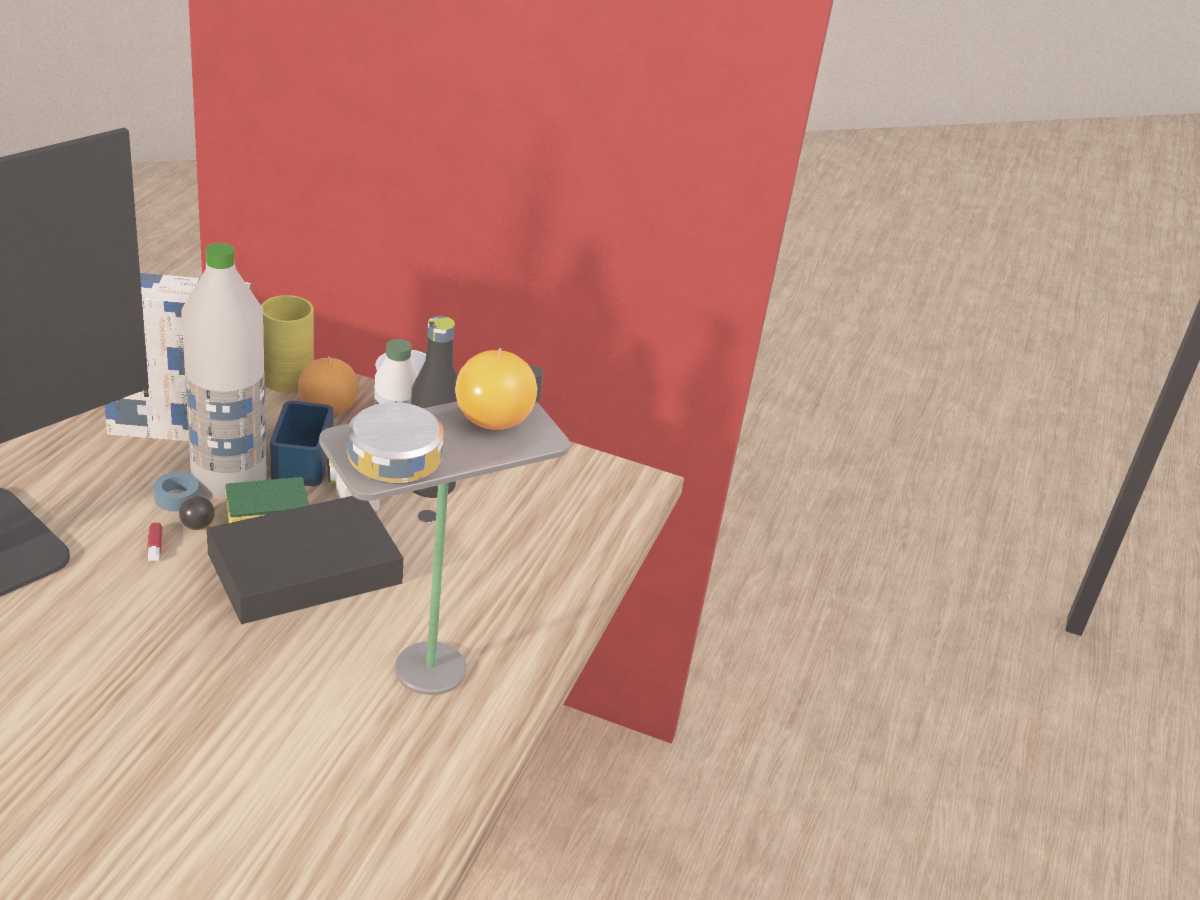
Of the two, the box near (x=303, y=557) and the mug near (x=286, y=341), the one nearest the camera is the box.
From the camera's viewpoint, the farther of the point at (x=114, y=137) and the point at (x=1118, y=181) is the point at (x=1118, y=181).
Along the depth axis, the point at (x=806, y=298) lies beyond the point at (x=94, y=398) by 7.5 feet.
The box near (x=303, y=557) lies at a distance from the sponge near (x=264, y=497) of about 0.4 feet.
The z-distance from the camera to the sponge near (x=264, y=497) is 5.5 feet.
